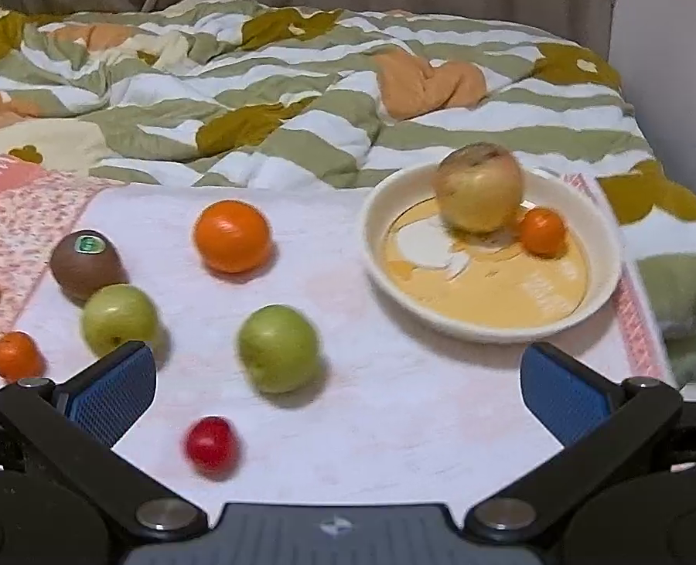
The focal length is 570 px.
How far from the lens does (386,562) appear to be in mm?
54

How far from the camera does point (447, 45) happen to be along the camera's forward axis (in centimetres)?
117.6

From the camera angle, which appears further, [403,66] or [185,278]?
[403,66]

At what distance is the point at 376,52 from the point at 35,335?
925 millimetres

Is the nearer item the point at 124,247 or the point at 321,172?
the point at 124,247

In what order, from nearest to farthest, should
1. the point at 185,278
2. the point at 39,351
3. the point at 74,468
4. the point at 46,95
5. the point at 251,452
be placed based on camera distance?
the point at 74,468 → the point at 251,452 → the point at 39,351 → the point at 185,278 → the point at 46,95

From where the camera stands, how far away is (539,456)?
32.2 centimetres

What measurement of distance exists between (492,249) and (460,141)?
20.64 inches

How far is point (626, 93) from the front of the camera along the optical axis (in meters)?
1.25

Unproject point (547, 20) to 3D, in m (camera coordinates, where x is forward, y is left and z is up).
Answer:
(1.435, -0.570, 0.721)

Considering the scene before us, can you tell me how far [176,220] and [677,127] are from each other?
1.03 metres

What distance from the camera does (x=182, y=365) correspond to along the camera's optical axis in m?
0.37

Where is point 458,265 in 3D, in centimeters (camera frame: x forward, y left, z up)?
(43.2, -8.3, 1.2)

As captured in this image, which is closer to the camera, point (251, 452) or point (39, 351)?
point (251, 452)

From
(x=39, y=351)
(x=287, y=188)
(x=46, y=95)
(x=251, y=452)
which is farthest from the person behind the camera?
(x=46, y=95)

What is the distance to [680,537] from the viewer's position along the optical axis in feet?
0.17

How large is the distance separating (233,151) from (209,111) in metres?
0.18

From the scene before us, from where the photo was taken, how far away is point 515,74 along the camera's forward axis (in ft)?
3.43

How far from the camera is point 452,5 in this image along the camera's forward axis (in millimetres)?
1428

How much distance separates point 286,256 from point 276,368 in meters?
0.14

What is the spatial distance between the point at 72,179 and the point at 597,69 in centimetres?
105.3

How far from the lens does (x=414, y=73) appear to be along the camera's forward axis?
0.99 meters

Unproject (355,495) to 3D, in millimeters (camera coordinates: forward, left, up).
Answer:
(310, -5, -120)
